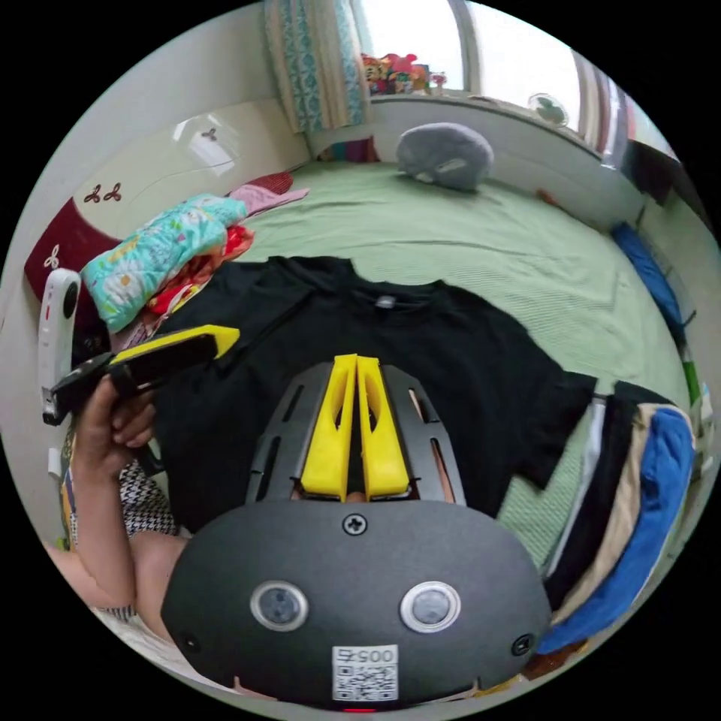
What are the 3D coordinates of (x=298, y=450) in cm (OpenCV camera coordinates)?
(-2.3, 3.0, 6.8)

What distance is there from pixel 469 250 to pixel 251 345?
51.6cm

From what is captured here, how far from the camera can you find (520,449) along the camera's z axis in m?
0.222

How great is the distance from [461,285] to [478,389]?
21.4cm

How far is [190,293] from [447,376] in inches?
26.12

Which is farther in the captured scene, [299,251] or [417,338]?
[299,251]

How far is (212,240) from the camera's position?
1.499ft

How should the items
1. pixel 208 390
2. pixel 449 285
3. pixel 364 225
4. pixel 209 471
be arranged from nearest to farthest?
1. pixel 209 471
2. pixel 208 390
3. pixel 449 285
4. pixel 364 225

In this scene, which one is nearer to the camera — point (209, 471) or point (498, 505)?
point (498, 505)

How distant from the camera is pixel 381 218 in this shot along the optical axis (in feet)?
1.745

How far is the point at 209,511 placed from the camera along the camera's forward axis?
0.702ft

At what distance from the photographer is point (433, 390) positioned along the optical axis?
0.914 feet

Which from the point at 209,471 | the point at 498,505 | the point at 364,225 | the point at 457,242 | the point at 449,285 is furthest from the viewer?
the point at 364,225

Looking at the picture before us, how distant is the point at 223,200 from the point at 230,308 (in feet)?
1.877

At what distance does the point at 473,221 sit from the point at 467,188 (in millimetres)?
378

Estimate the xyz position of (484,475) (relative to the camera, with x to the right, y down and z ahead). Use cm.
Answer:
(14.9, 13.4, 21.2)

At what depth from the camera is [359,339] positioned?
0.320 metres

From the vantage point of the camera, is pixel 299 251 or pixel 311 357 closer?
pixel 311 357

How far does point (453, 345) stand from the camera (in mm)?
303

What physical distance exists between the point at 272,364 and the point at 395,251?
358 mm

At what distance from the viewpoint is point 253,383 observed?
27.8cm

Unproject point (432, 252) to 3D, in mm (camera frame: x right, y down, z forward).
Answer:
(160, -258, 426)

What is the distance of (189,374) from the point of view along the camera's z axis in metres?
0.294
